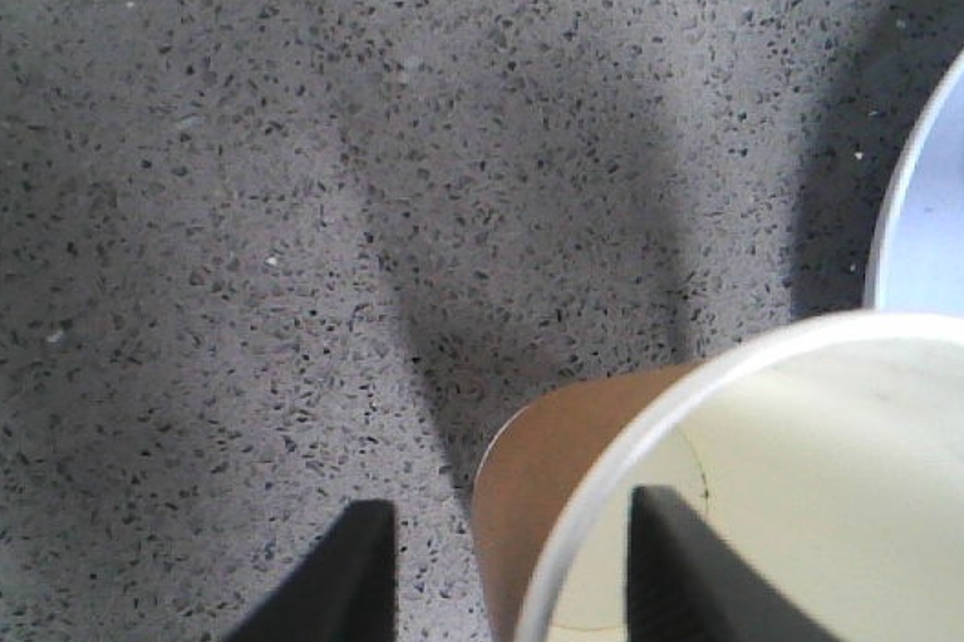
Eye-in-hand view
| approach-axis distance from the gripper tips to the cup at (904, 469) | 2.3 cm |
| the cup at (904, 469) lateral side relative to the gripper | right |
